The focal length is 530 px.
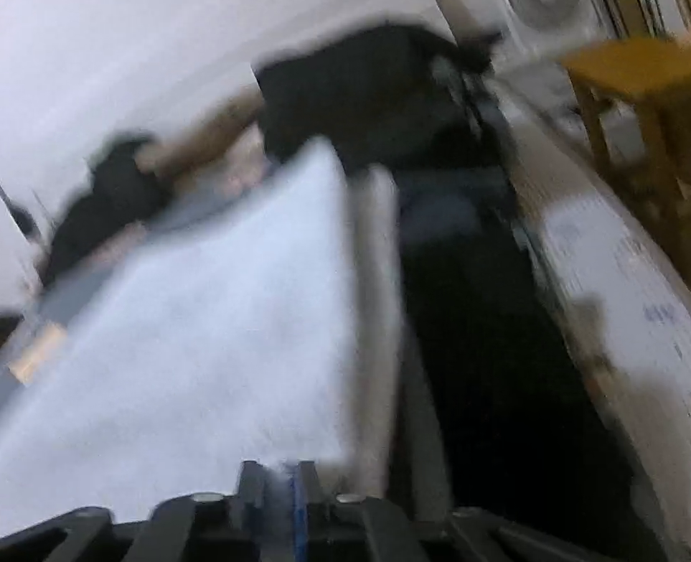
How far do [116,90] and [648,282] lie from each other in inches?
74.52

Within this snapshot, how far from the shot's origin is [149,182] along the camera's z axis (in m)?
1.588

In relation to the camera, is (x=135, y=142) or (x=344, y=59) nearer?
(x=344, y=59)

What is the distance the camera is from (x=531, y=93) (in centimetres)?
147.2

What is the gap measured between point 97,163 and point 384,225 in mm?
1777

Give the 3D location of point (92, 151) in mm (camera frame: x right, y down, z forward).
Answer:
(-987, -546, 1924)

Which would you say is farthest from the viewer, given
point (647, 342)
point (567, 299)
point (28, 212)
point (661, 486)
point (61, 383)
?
point (28, 212)

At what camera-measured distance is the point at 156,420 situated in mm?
168

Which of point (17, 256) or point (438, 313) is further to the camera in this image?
point (17, 256)

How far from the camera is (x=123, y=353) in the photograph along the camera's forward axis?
0.702 feet

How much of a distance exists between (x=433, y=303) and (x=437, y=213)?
0.235 metres

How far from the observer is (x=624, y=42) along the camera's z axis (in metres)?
1.022

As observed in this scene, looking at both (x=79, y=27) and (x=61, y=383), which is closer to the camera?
(x=61, y=383)

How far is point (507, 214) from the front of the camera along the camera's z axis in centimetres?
66.1

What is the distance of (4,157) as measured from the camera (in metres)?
2.000

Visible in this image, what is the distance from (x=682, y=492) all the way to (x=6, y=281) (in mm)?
2857

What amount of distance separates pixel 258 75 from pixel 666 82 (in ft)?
2.371

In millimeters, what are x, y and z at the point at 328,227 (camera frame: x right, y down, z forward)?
(-8, -26, 260)

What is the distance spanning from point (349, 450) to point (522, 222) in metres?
0.591

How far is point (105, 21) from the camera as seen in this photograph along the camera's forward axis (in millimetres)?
1702

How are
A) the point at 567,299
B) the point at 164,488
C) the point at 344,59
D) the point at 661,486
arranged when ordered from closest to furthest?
the point at 164,488
the point at 661,486
the point at 567,299
the point at 344,59

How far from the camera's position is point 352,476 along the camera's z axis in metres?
0.128

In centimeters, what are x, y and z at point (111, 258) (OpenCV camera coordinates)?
(-70.8, -8.1, 151.9)
